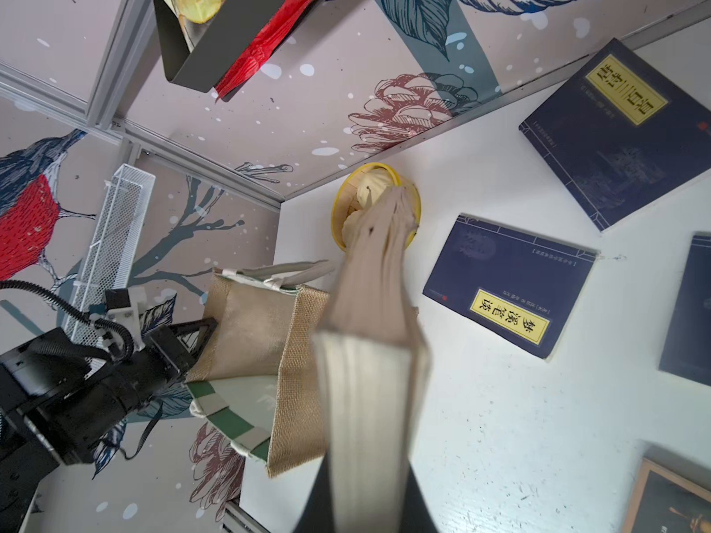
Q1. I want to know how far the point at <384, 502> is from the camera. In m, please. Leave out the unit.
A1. 0.063

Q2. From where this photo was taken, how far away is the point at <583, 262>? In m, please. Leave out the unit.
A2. 0.342

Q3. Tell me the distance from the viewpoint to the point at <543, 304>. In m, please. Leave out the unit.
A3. 0.358

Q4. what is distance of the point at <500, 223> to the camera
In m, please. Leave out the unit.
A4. 0.426

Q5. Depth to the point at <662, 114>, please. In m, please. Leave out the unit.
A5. 0.313

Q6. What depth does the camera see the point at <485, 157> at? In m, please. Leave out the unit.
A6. 0.463

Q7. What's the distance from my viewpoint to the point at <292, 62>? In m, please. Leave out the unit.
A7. 0.485

